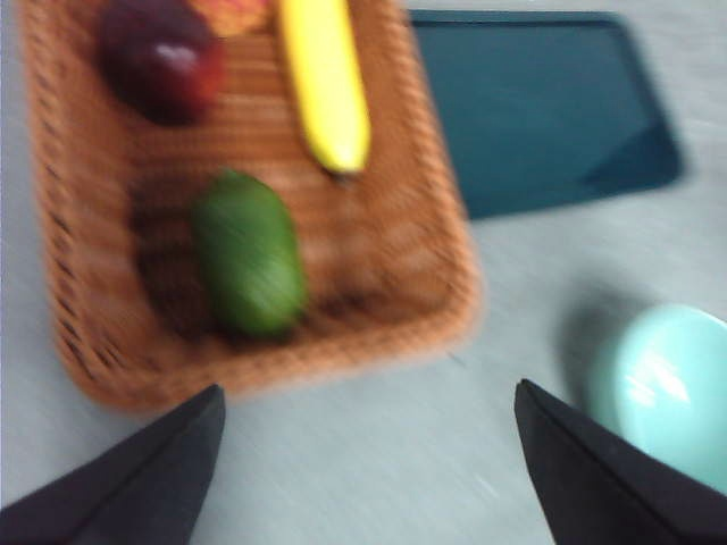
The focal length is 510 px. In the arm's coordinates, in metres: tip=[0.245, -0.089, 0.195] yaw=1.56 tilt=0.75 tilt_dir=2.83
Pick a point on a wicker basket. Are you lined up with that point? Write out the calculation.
Wicker basket: at (443, 285)
Spot straight below the gripper: (289, 435)
Gap right in the picture ≈ 0.073 m
Gap up in the picture ≈ 0.076 m
Picture right, in the arm's axes = (cos(yaw), sin(yaw)) = (cos(1.56), sin(1.56)) = (0.011, 1.000)
Picture up, in the arm's axes = (-sin(yaw), cos(yaw)) = (-1.000, 0.011)
Move = gap right × picture right + gap up × picture up = 0.073 × (0.011, 1.000) + 0.076 × (-1.000, 0.011) = (-0.075, 0.074) m
Goal = tip + move = (0.245, -0.089) + (-0.075, 0.074) = (0.170, -0.015) m
Distance to move = √((-0.075)² + 0.074²) = 0.105 m
Lined up (within 0.02 m)? 0.105 ≥ 0.02, so no
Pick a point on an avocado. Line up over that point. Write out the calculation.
Avocado: at (248, 253)
Spot straight below the gripper: (289, 435)
Gap right in the picture ≈ -0.031 m
Gap up in the picture ≈ 0.077 m
Picture right, in the arm's axes = (cos(yaw), sin(yaw)) = (cos(1.56), sin(1.56)) = (0.011, 1.000)
Picture up, in the arm's axes = (-sin(yaw), cos(yaw)) = (-1.000, 0.011)
Move = gap right × picture right + gap up × picture up = -0.031 × (0.011, 1.000) + 0.077 × (-1.000, 0.011) = (-0.077, -0.030) m
Goal = tip + move = (0.245, -0.089) + (-0.077, -0.030) = (0.168, -0.119) m
Distance to move = √((-0.077)² + (-0.030)²) = 0.083 m
Lined up to begin with (within 0.02 m)? 0.083 ≥ 0.02, so no
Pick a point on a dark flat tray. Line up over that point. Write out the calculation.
Dark flat tray: at (534, 108)
Spot straight below the gripper: (289, 435)
Gap right in the picture ≈ 0.173 m
Gap up in the picture ≈ 0.242 m
Picture right, in the arm's axes = (cos(yaw), sin(yaw)) = (cos(1.56), sin(1.56)) = (0.011, 1.000)
Picture up, in the arm's axes = (-sin(yaw), cos(yaw)) = (-1.000, 0.011)
Move = gap right × picture right + gap up × picture up = 0.173 × (0.011, 1.000) + 0.242 × (-1.000, 0.011) = (-0.240, 0.176) m
Goal = tip + move = (0.245, -0.089) + (-0.240, 0.176) = (0.005, 0.087) m
Distance to move = √((-0.240)² + 0.176²) = 0.298 m
Lined up to begin with (within 0.02 m)? 0.298 ≥ 0.02, so no
